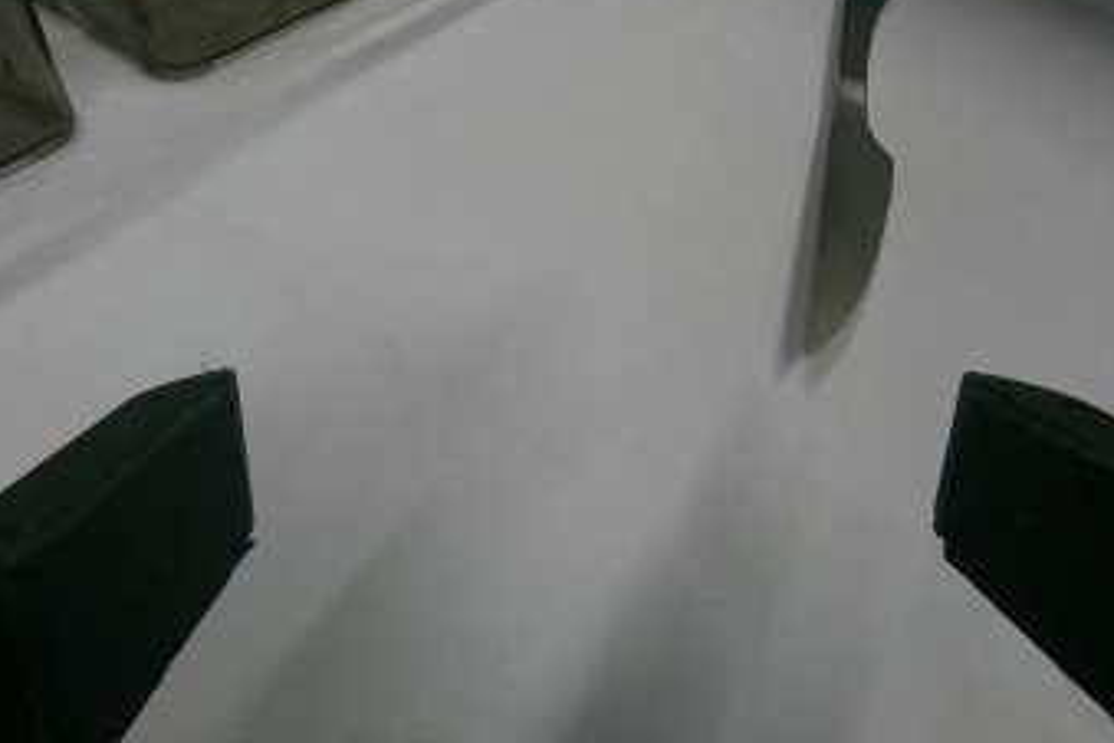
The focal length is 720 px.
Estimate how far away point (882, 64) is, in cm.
26.2
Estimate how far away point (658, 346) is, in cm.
16.3
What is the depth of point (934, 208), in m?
0.213
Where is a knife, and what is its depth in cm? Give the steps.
Pixel: (856, 195)
Edges: (826, 161), (891, 168)
Apparent size = √((891 - 826)² + (168 - 161)²) = 65 px
True size ≈ 1.9 cm
Depth = focal length · true size / apparent size = 720 · 1.9 / 65 = 21.0 cm
